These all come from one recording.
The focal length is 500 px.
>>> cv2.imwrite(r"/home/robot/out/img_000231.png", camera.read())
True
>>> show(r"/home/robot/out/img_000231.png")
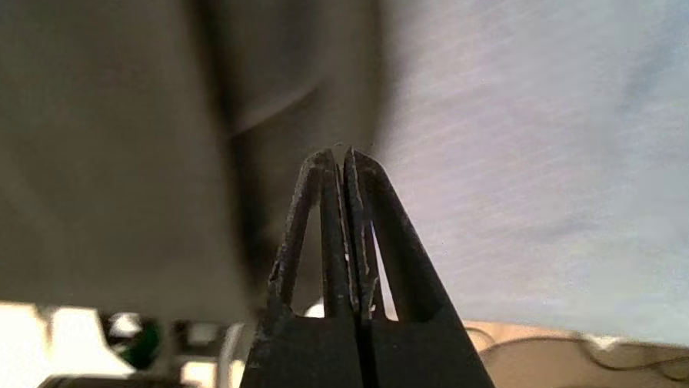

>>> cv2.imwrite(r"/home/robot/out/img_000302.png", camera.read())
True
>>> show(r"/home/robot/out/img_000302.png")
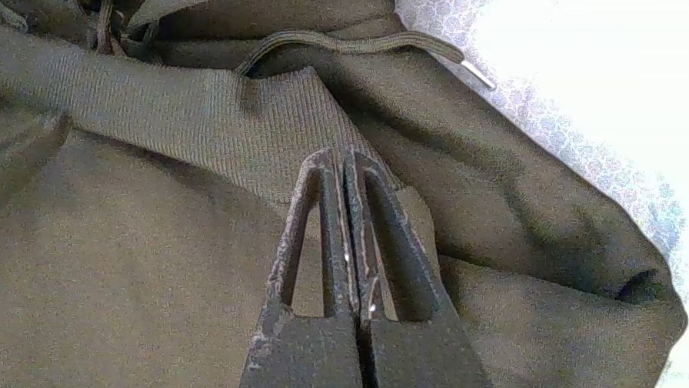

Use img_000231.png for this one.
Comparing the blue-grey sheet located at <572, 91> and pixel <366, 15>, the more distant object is the blue-grey sheet located at <572, 91>.
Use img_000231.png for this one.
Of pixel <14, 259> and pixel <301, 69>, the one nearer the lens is pixel <301, 69>.
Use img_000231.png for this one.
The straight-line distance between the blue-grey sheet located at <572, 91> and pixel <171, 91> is 18.9 cm.
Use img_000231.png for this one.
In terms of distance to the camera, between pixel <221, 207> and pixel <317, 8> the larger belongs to pixel <221, 207>.
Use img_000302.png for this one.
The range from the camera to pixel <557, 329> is 20.9 cm.
